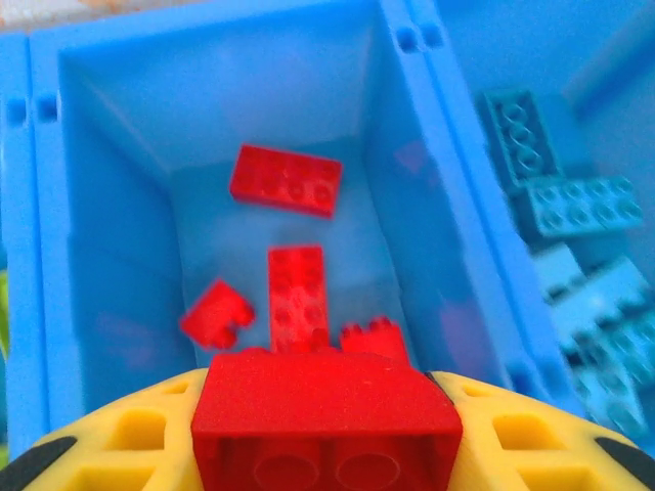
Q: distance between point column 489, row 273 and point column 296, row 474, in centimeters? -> About 10cm.
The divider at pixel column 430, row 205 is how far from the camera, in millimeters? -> About 162mm.
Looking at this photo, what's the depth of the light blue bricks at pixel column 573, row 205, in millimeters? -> About 240mm.
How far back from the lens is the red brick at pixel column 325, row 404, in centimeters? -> About 7cm.
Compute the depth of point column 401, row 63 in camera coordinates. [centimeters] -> About 16cm.
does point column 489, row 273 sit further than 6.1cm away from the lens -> Yep.
